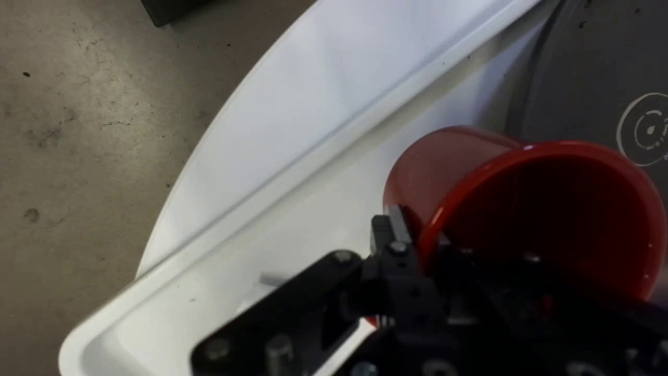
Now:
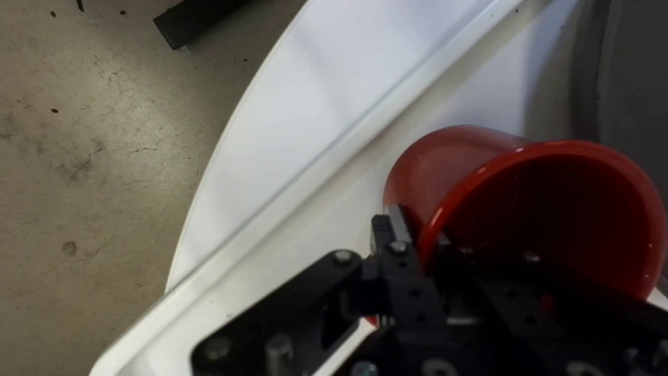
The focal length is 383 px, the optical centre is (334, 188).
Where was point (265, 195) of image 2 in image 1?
[235, 196]
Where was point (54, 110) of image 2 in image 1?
[26, 74]
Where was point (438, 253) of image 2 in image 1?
on the gripper
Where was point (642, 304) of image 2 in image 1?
on the gripper
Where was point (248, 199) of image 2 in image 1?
[220, 199]
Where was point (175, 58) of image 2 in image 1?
[157, 35]
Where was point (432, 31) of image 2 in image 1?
[396, 67]
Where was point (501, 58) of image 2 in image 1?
[453, 97]
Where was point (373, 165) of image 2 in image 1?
[334, 179]
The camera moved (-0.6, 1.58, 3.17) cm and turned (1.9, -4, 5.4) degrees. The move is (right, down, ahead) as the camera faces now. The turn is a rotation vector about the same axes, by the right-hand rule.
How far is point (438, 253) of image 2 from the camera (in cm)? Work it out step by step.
In image 1: it moves with the camera, so can't triangulate
Estimated depth ≈ 13.4 cm
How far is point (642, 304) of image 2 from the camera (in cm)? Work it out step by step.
In image 1: it moves with the camera, so can't triangulate
Estimated depth ≈ 10.2 cm
